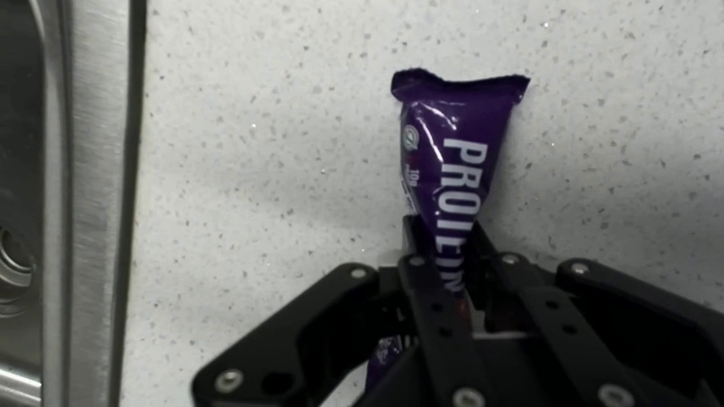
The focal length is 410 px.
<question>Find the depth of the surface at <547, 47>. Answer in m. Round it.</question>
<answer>0.15 metres</answer>
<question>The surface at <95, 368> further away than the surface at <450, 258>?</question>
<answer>yes</answer>
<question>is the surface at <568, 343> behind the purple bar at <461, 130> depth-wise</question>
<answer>no</answer>
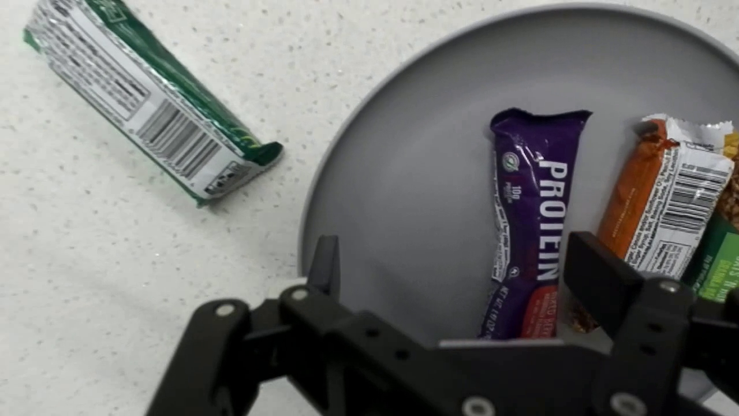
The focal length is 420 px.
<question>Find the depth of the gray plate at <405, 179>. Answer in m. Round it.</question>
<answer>0.22 metres</answer>
